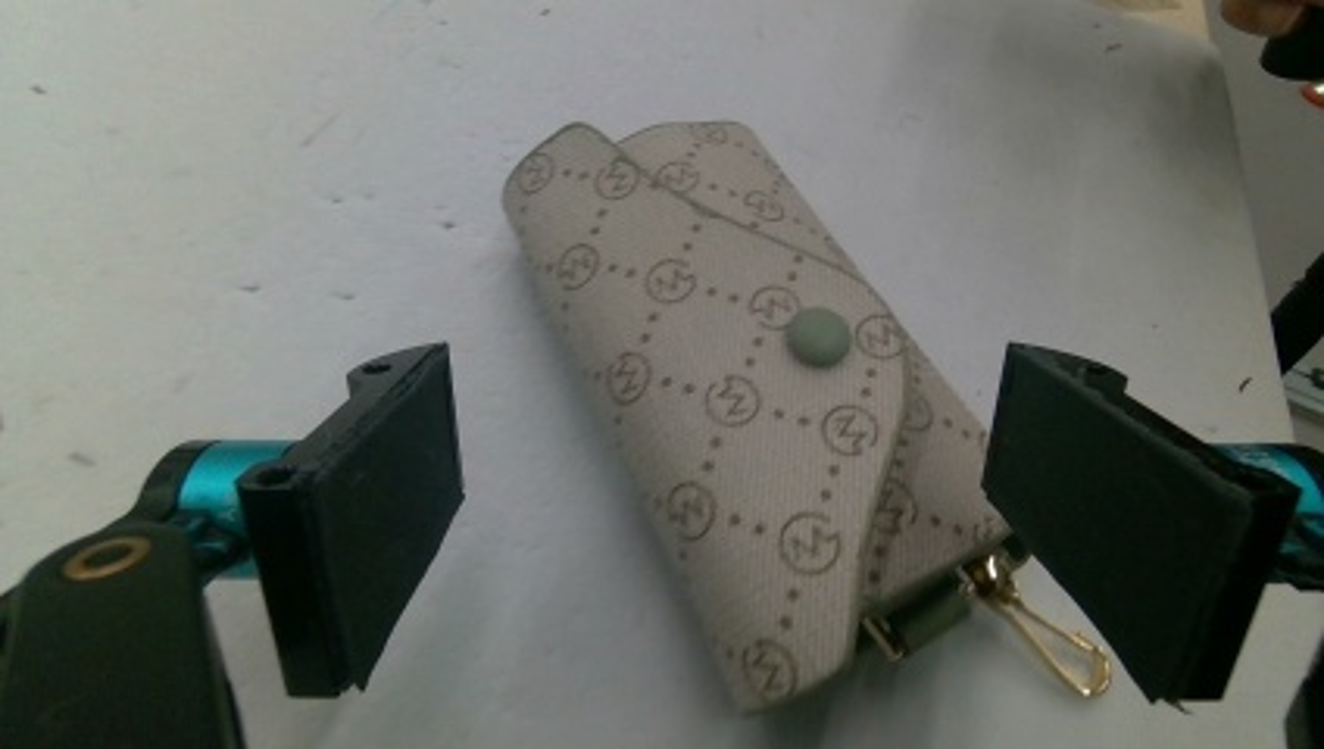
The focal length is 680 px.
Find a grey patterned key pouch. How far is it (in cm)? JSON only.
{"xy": [797, 435], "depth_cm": 10.1}
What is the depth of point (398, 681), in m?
0.11
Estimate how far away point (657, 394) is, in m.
0.11
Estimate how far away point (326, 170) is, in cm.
15.8
